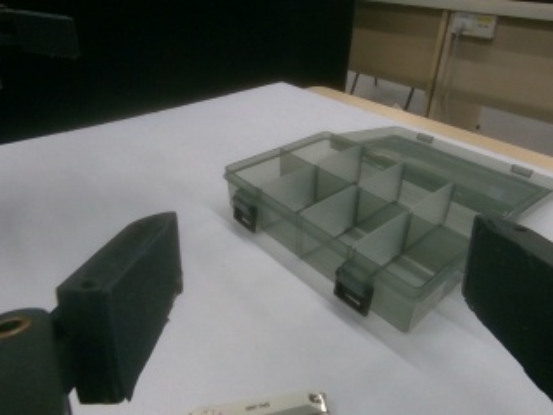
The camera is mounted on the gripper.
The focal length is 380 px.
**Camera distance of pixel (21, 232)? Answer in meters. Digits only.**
0.318

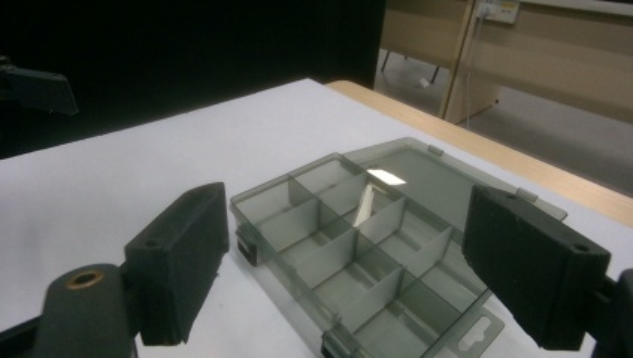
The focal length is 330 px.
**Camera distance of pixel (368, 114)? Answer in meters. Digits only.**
0.525

